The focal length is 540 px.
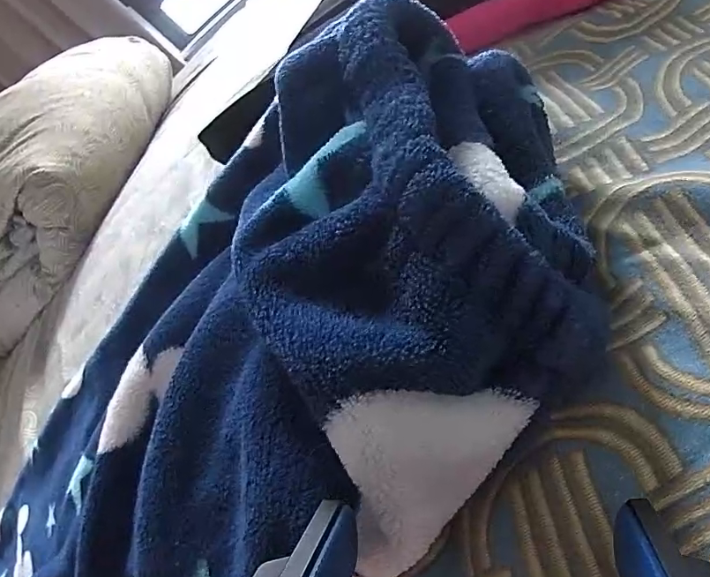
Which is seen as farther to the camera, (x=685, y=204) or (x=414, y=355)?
(x=685, y=204)

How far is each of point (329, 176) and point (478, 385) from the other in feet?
0.249

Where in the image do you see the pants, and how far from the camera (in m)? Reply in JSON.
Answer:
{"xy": [342, 298], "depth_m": 0.144}

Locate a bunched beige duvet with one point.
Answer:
[25, 174]

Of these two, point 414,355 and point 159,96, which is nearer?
point 414,355

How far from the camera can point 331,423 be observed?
0.129m

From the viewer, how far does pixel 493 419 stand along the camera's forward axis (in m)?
0.127

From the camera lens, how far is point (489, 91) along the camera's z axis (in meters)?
0.171

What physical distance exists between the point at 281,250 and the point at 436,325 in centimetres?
5.3

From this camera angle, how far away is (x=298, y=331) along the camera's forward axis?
0.139 m

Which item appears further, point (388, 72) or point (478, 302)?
point (388, 72)

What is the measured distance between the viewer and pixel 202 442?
0.182m

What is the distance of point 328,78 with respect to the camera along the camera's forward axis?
0.181 metres

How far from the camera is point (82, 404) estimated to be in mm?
359

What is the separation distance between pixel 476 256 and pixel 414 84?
0.200 ft

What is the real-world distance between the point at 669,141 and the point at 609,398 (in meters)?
0.104

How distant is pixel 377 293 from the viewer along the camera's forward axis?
0.139 metres

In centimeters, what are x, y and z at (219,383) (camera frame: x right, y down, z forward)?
(-4.8, 3.1, 18.4)

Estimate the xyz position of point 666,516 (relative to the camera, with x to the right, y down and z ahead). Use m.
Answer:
(0.075, 0.056, 0.110)
